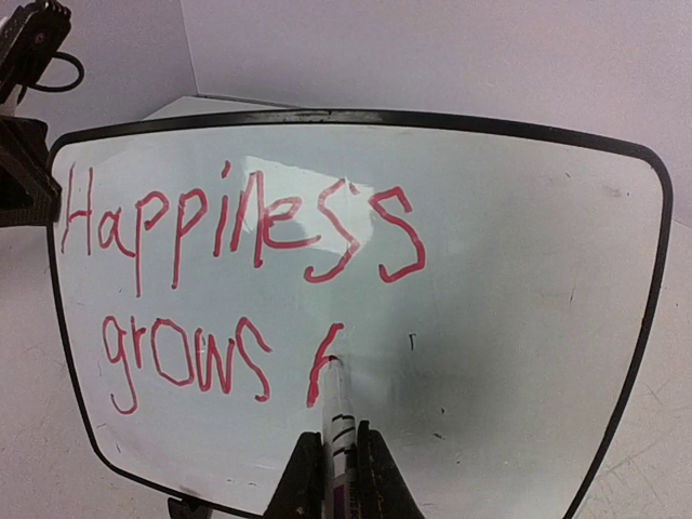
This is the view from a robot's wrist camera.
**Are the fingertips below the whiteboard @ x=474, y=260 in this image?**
yes

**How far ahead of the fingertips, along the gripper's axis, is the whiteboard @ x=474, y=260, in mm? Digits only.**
54

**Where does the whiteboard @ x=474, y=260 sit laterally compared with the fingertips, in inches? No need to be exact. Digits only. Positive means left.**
-2

